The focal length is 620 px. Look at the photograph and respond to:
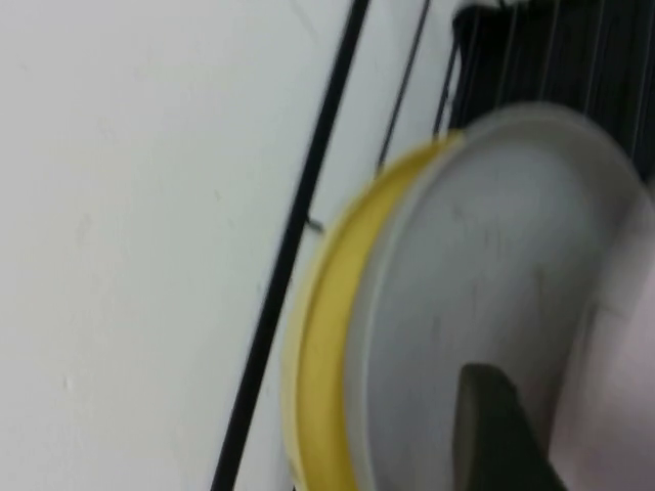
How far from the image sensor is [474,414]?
0.301 ft

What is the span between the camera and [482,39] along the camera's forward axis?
17.27 inches

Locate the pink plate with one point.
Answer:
(619, 389)

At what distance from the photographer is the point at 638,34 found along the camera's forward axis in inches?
14.69

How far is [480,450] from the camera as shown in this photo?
0.08 metres

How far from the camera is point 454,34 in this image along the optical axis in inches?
17.25

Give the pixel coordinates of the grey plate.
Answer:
[481,257]

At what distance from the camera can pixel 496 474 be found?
76 mm
